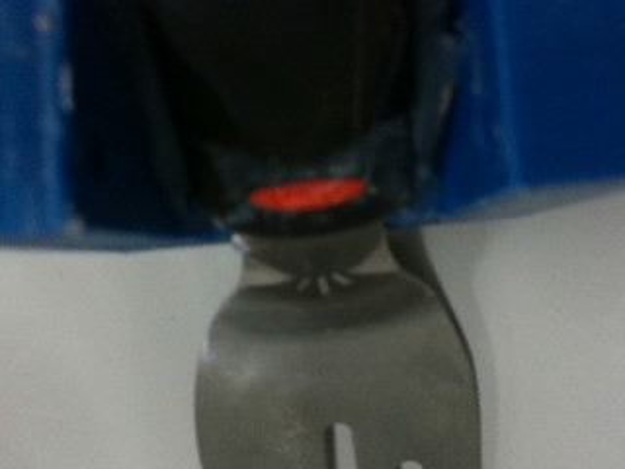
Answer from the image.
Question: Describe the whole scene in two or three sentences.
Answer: A metal utensil with a slotted, flat head extends down from a black handle marked with a red oval. Blue parts sit on either side of the handle, and the background is a plain, whitish surface. The picture is somewhat blurry.

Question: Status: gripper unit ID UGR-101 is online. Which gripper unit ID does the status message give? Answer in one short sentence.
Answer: The gripper unit ID is UGR-101.

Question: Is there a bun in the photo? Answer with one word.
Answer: No

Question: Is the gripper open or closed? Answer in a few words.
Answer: Closed around a black handle.

Question: Please report how much more distance separates the camera from the point seen at x=336, y=348 than from the point seen at x=528, y=98. Measure in centimeters.
Answer: 4.8 centimeters

